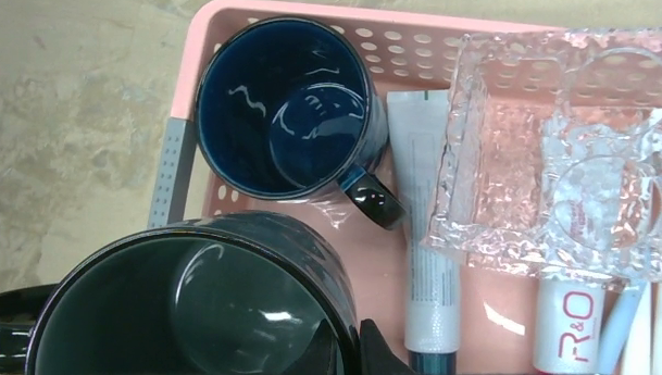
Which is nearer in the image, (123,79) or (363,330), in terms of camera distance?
(363,330)

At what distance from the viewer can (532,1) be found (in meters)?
0.29

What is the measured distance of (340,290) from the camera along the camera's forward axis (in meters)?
0.14

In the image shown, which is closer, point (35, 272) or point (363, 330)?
point (363, 330)

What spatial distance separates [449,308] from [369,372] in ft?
0.58

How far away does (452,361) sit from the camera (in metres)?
0.26

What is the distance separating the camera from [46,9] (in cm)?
37.7

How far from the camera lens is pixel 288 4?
0.780 ft

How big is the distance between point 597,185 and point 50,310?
19.0 centimetres

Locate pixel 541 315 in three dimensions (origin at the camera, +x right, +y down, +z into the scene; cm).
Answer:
(11.6, 7.0, 24.9)

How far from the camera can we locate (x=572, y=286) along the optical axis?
0.24m

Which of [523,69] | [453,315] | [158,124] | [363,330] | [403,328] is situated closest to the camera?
[363,330]

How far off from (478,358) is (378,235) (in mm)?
96

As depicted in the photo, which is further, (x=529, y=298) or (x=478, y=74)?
(x=529, y=298)

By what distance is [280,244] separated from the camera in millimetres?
132

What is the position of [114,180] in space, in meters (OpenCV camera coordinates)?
(-0.155, -0.004, 0.347)

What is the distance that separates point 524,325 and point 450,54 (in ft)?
0.53

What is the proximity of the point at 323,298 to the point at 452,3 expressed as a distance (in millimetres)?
249

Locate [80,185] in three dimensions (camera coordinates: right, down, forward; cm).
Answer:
(-18.2, -0.1, 35.3)

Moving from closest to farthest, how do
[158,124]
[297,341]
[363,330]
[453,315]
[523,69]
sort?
[363,330], [297,341], [523,69], [453,315], [158,124]

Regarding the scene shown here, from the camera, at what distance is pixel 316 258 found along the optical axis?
148 mm

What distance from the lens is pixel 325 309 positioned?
11.6 cm

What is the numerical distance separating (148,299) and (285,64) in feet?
0.51
